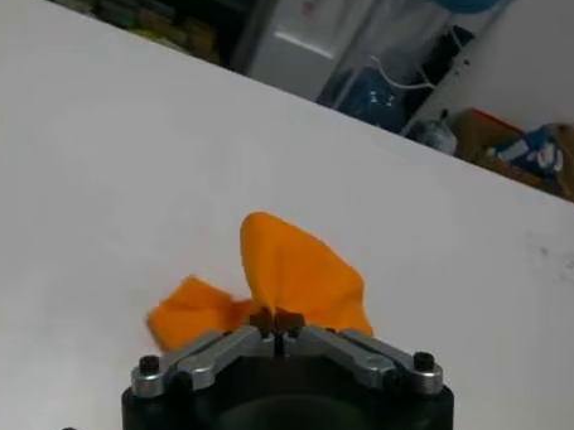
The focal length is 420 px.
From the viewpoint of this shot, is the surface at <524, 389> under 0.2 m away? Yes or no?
No.

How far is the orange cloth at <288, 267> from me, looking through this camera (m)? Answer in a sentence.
The photo places the orange cloth at <288, 267> at a depth of 0.263 m.

